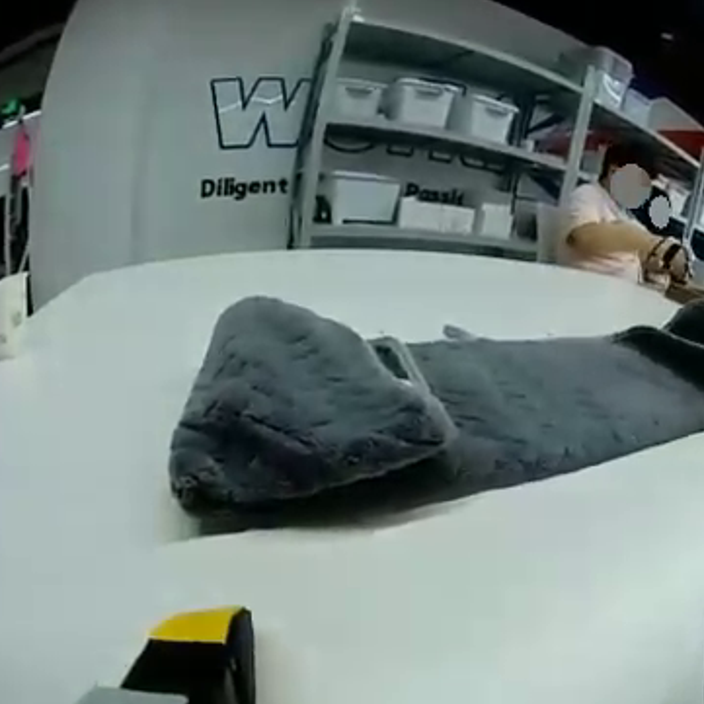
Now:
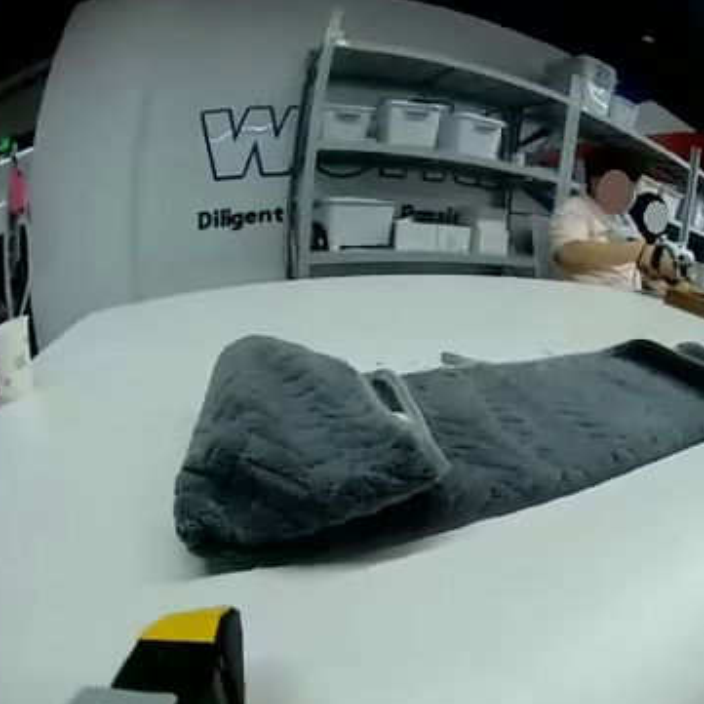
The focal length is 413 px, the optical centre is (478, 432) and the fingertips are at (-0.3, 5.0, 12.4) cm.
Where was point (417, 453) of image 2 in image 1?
[425, 417]
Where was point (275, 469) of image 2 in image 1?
[278, 426]
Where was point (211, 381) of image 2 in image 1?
[212, 340]
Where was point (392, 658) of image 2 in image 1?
[392, 628]
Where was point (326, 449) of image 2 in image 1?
[331, 410]
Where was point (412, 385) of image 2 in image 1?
[416, 354]
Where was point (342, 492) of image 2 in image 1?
[347, 453]
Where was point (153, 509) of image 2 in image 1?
[146, 468]
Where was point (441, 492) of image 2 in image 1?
[446, 459]
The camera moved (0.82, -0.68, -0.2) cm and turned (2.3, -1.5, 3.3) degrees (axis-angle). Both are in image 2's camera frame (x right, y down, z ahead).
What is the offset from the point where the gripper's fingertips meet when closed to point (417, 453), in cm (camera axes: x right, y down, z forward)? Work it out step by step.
In image 1: (425, 417)
Lens distortion: small
Corrected for the turn = (425, 417) rotated by (-2.3, 1.5, -3.3) degrees = (436, 436)
Parallax in x = 436 - 417 = 19 px
Pixels from centre = 436 - 478 = -42 px
Depth = (focal length * move right - pixels from centre * move ahead) / parallax = (413 * 0.82 - (-42) * (-0.2)) / 19 = (338.66 - 8.4) / 19 = 330.26 / 19 = 17.4 cm
Right of the camera = (x - centre x) * depth / focal length = (417 - 478) * 17.4 / 413 = -2.6 cm
Down from the camera = (y - centre y) * depth / focal length = (453 - 432) * 17.4 / 413 = 0.9 cm
Offset = (right, down, depth) - fingertips = (-2.6, 0.9, 17.4) - (-0.3, 5.0, 12.4) = (-2.3, -4.1, 5.0) cm
Would closing now pinch that exact spot? no
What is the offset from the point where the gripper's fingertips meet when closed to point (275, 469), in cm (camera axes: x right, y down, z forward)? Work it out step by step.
In image 1: (278, 426)
Lens distortion: too large to triangulate
Depth ≈ 16.1 cm
Right of the camera ≈ -8.6 cm
Down from the camera ≈ 1.6 cm
Offset = (right, down, depth) - fingertips = (-8.6, 1.6, 16.1) - (-0.3, 5.0, 12.4) = (-8.3, -3.4, 3.7) cm
Would closing now pinch that exact spot? no
